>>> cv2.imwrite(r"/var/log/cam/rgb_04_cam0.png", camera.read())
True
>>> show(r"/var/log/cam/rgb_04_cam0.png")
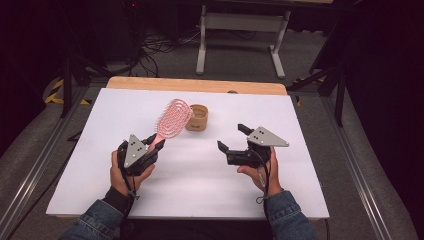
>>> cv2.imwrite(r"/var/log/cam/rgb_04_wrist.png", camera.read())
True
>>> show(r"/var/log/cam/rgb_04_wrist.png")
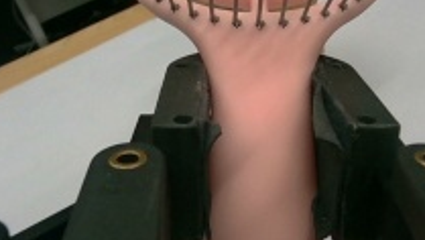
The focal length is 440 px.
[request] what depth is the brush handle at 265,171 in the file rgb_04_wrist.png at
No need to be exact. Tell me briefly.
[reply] That's 9 cm.
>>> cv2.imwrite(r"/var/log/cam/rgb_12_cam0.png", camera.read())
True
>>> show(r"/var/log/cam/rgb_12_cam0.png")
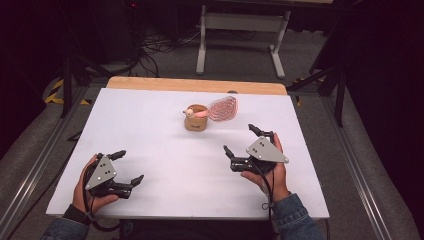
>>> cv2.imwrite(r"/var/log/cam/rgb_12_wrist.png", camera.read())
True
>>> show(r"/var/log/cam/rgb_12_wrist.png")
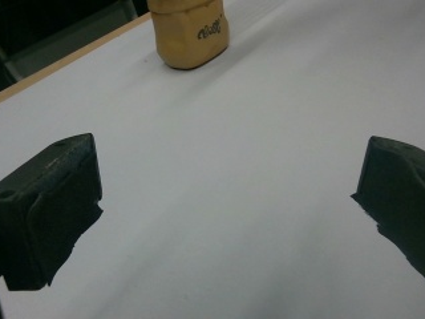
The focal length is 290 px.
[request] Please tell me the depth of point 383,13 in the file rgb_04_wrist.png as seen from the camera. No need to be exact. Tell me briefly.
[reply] 35 cm, roughly.
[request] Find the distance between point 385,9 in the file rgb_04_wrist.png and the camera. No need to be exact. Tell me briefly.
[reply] Around 36 cm.
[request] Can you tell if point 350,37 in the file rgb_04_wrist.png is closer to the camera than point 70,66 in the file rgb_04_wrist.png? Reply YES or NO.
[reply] YES.
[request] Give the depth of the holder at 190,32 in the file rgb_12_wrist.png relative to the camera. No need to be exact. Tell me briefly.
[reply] Roughly 29 cm.
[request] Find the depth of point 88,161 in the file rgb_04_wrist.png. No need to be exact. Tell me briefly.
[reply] Point 88,161 in the file rgb_04_wrist.png sits about 29 cm away.
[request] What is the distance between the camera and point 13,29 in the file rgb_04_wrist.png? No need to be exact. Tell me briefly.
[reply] It's 158 cm away.
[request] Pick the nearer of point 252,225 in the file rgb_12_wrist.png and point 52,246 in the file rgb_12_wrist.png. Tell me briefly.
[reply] Should be point 52,246 in the file rgb_12_wrist.png.
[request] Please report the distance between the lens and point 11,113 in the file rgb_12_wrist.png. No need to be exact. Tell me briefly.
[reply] 33 cm, roughly.
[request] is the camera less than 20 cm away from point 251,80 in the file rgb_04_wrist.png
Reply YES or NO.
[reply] YES.
